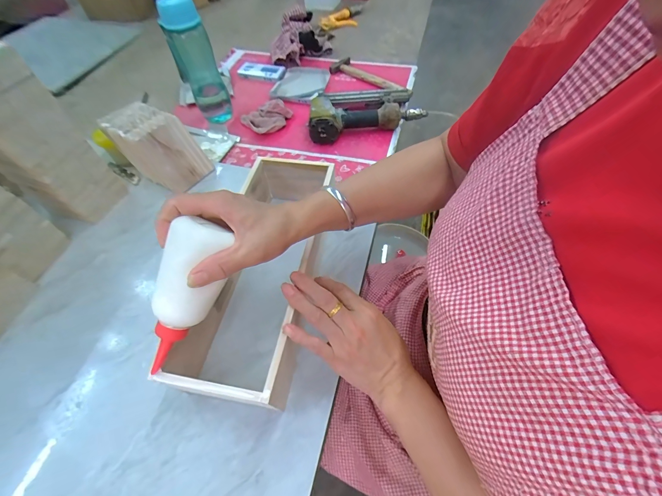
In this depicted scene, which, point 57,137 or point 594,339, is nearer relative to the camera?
point 594,339

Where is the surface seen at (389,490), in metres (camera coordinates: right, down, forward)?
(0.073, 0.303, 0.371)

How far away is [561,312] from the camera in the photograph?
0.155 m

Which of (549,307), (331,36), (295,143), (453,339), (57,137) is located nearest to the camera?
(549,307)

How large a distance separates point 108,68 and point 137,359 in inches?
33.63

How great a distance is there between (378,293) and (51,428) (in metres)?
0.461

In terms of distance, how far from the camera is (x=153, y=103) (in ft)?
2.845

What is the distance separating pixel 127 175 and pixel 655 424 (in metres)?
0.745

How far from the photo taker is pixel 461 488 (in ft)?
0.763

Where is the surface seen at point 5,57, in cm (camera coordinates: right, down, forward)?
(-39.6, -23.3, 36.0)

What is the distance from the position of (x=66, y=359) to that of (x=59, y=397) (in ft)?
0.153

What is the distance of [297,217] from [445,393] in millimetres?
201

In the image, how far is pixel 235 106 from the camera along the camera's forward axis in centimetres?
76.0

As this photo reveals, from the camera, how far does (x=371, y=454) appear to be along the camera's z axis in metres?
0.393

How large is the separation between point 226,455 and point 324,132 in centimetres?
56.1

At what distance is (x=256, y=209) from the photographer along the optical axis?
287 mm

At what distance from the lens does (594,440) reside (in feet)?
0.434

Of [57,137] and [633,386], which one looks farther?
[57,137]

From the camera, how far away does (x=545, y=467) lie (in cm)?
14.9

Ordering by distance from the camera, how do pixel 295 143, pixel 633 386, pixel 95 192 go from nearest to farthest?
1. pixel 633 386
2. pixel 95 192
3. pixel 295 143

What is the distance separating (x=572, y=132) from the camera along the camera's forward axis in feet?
0.575

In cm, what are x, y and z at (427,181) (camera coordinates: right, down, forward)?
(11.1, -7.7, 34.2)

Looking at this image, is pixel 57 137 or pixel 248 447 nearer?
pixel 248 447
